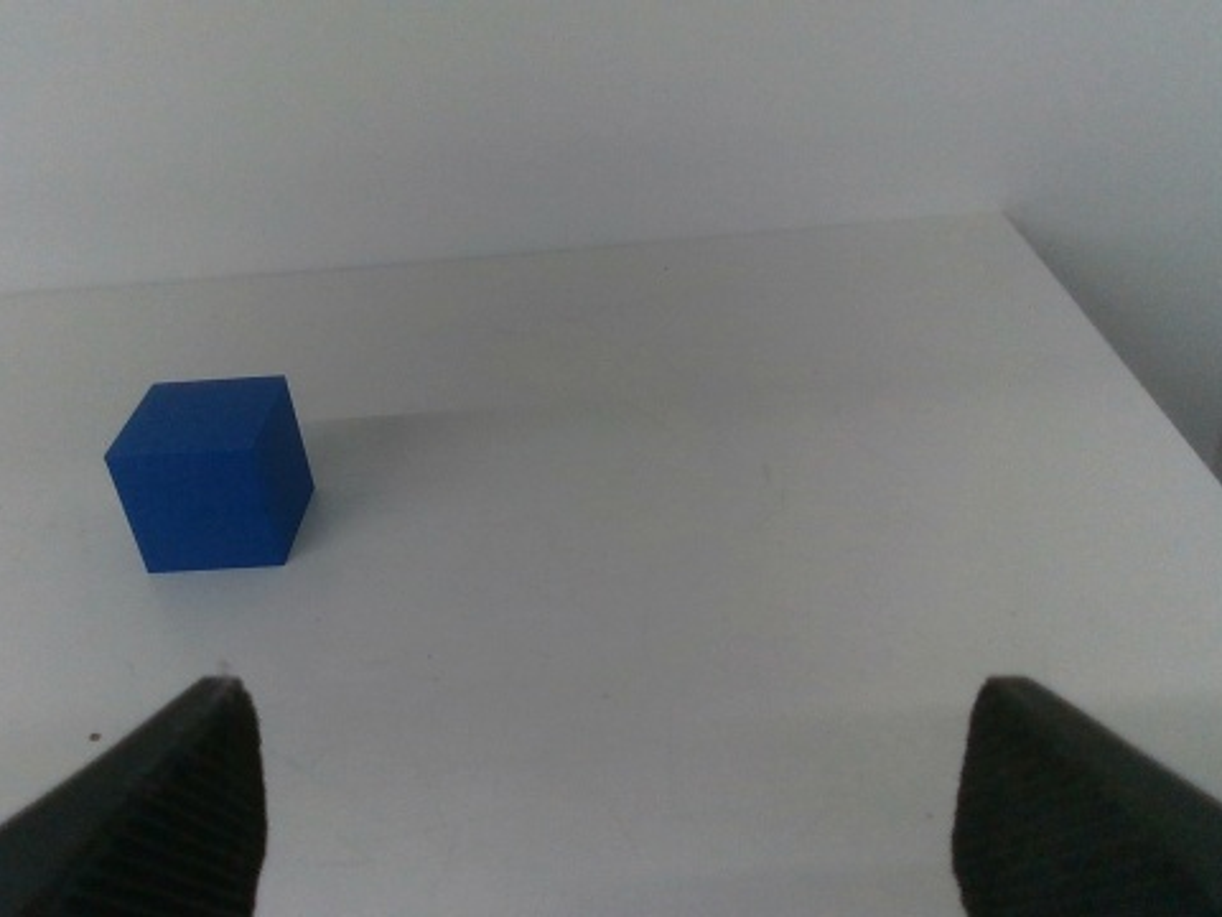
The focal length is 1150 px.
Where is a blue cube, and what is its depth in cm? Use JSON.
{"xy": [207, 454], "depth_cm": 38.9}
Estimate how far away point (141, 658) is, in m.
0.380
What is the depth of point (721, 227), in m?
0.643
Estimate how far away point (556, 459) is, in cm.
46.1
